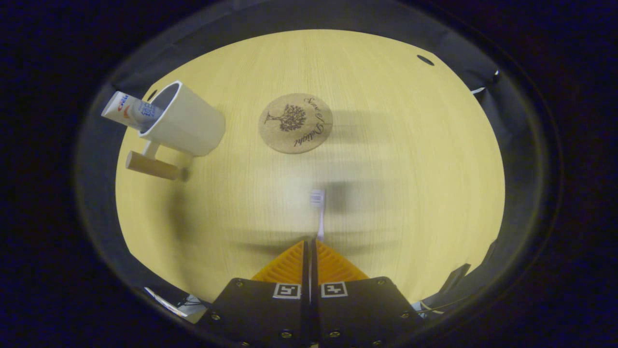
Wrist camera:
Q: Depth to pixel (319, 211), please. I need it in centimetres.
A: The camera is 17.3 cm from pixel (319, 211).
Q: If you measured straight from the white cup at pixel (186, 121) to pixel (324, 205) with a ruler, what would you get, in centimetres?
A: I'd say 18.8 cm.
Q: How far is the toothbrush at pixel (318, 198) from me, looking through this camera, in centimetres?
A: Somewhere near 17.4 cm.
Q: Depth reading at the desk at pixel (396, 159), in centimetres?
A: Somewhere near 17.5 cm.
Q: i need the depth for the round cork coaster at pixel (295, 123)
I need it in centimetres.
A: About 18.6 cm.
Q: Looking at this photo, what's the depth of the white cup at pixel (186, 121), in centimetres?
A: Its depth is about 11.2 cm.
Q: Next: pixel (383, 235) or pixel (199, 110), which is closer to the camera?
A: Pixel (199, 110) is closer to the camera.
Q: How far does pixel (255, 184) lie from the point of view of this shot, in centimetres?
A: Roughly 18.0 cm from the viewpoint.
